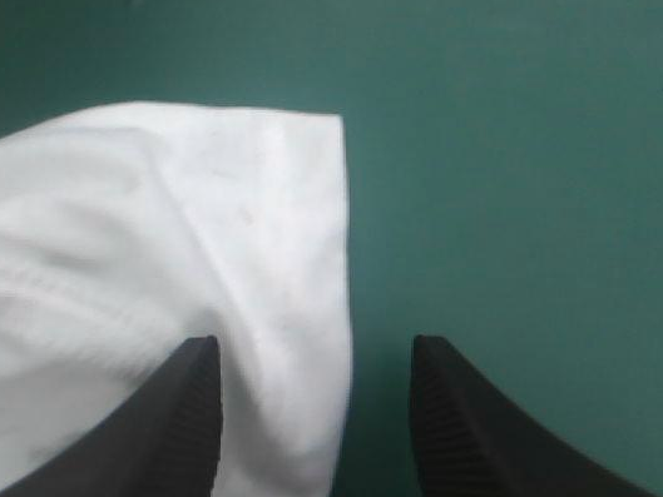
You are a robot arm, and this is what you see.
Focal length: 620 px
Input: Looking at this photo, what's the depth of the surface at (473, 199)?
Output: Looks like 16.7 cm.
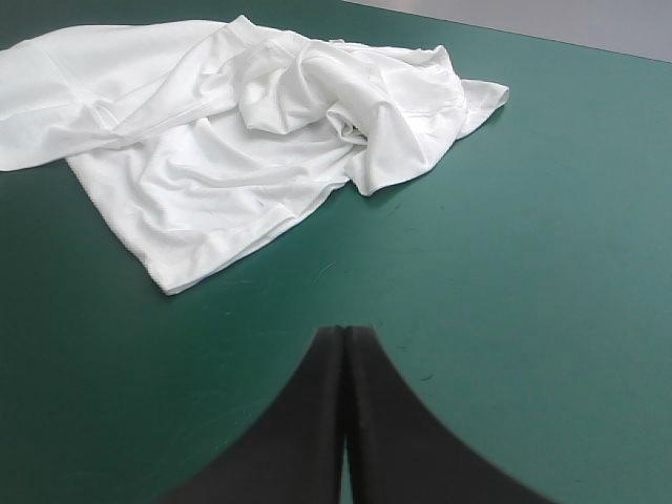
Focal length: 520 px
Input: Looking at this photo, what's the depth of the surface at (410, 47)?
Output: Looks like 63.5 cm.
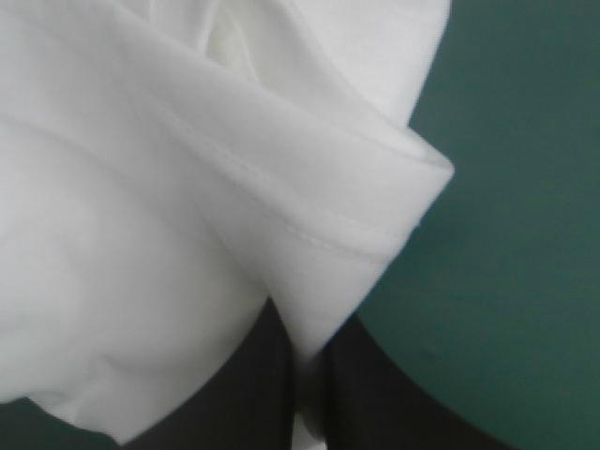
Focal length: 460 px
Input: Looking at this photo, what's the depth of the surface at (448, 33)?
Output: Looks like 16.5 cm.
